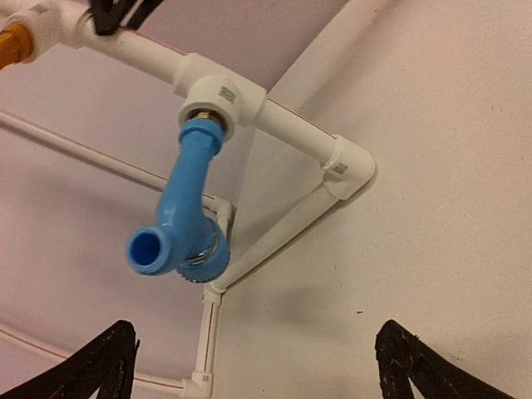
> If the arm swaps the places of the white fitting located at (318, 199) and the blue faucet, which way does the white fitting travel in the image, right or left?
left
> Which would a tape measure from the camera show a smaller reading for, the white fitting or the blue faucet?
the blue faucet
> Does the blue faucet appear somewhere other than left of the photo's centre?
no
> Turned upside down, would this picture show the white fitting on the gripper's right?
no
